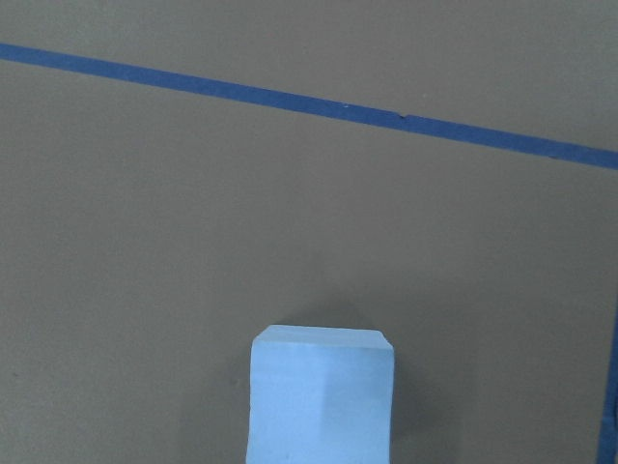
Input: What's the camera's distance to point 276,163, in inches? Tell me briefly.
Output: Roughly 10.0 in.
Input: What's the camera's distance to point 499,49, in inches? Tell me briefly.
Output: Roughly 10.0 in.
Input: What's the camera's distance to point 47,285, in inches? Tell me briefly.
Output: Roughly 10.1 in.
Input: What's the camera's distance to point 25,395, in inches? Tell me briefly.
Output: Roughly 9.9 in.
